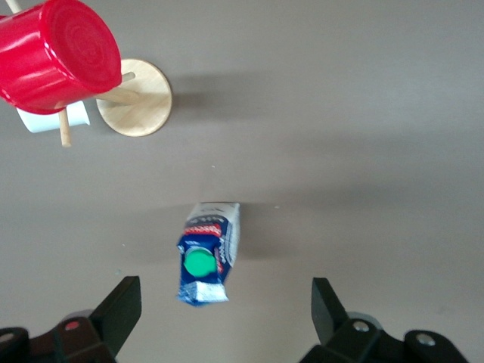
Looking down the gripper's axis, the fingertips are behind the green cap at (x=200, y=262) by 0.174m.
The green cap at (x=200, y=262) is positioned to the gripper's left.
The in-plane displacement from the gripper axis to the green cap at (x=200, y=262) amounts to 0.041m left and 0.044m down.
